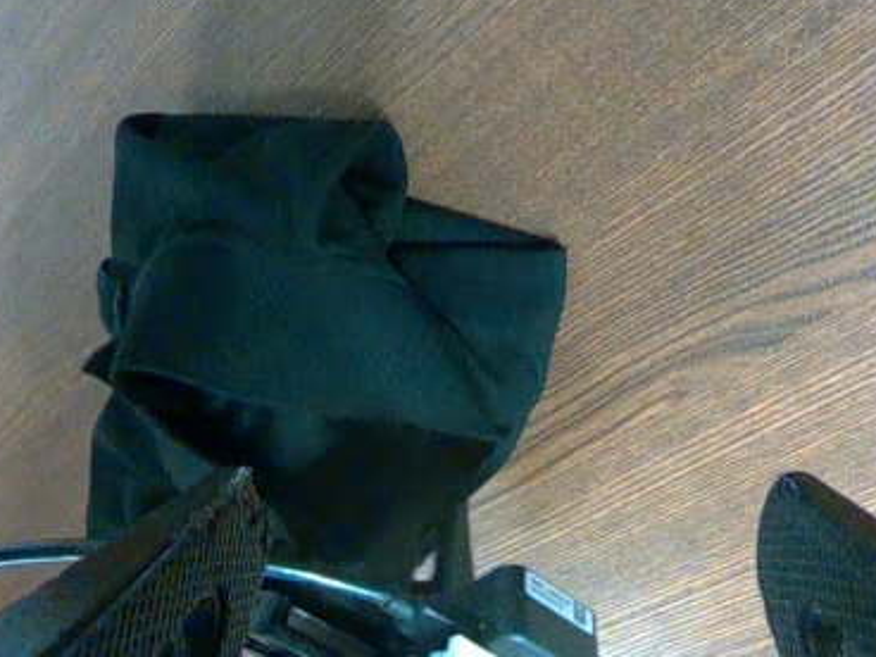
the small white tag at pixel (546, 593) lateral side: right
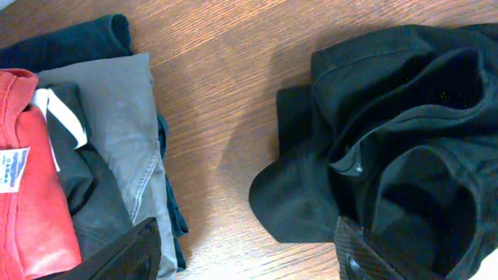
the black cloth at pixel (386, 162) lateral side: right
